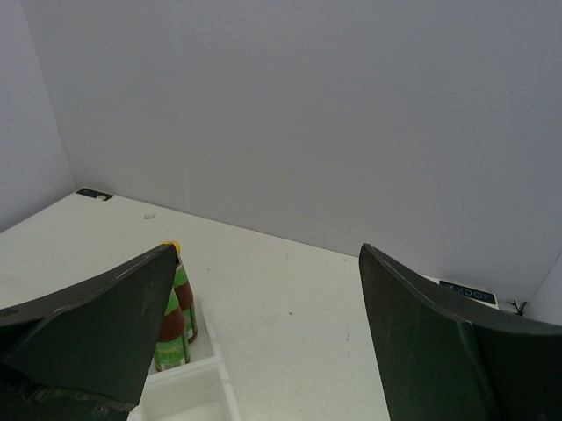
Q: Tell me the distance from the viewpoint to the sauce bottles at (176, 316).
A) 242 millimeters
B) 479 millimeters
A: B)
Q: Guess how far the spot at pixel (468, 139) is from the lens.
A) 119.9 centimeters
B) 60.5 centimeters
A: B)
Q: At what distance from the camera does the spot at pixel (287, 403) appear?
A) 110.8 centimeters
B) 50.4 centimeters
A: B)
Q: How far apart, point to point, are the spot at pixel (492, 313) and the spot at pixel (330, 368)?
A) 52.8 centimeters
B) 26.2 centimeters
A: A)
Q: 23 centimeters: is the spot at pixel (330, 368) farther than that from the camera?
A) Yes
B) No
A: A)
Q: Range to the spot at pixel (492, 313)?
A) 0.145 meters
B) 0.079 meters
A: B)
